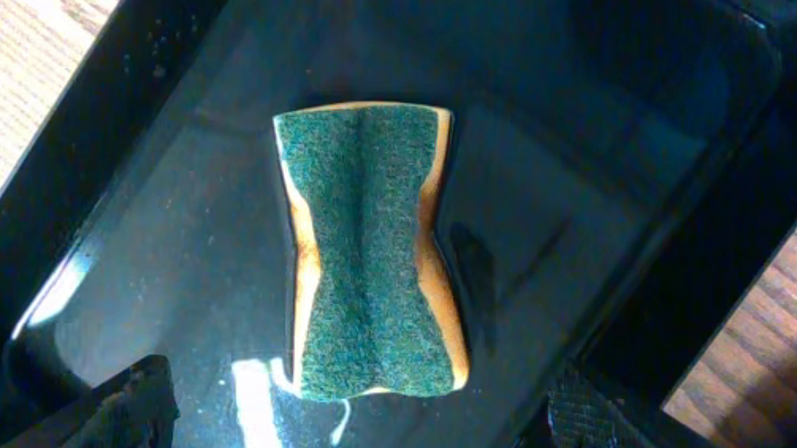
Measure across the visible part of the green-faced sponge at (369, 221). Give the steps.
True size ≈ 8.6 cm
Endpoints: (361, 104), (381, 391)
Size in pixels = √((381 − 361)² + (391 − 104)²) = 288 px
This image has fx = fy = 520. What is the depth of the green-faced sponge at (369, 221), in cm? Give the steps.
Depth = focal length × true size / size in pixels = 520 × 8.6 / 288 = 15.5 cm
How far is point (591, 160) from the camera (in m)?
0.176
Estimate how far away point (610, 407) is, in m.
0.073
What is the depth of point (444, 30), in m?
0.180
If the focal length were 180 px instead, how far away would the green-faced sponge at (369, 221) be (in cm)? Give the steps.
Depth = focal length × true size / size in pixels = 180 × 8.6 / 288 = 5.4 cm
